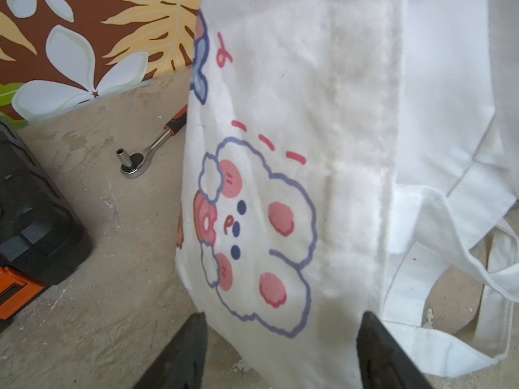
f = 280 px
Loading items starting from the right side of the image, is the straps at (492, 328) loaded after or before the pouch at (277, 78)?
before
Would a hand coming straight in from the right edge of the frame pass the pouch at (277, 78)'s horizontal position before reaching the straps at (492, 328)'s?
no
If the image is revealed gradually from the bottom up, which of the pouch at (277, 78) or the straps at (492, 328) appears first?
the straps
